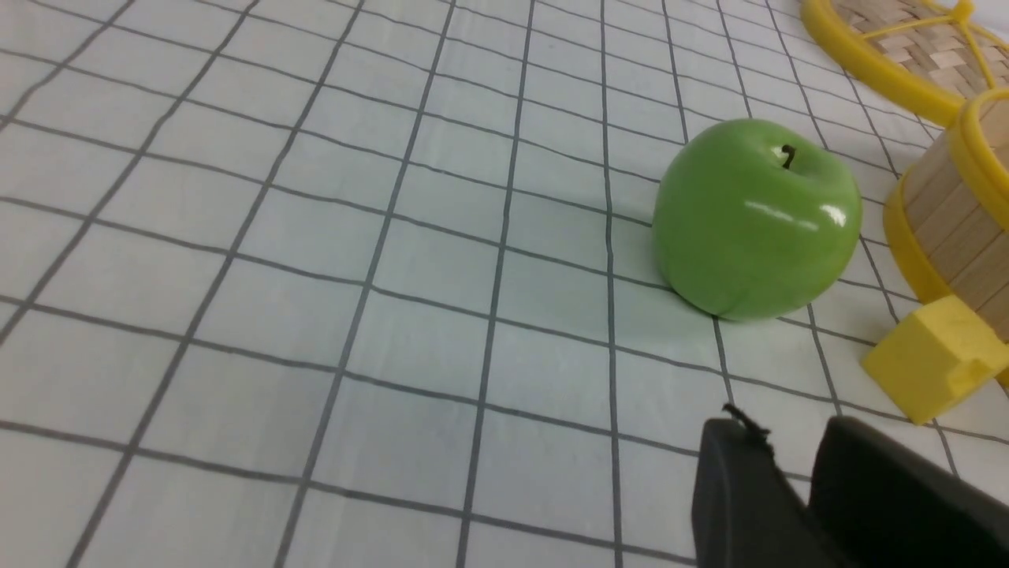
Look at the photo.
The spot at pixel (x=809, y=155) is 2.7 in above the work surface.
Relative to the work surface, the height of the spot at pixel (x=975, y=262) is 1.2 in.
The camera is 7.6 in above the work surface.
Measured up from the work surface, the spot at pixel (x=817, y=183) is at 2.7 in.
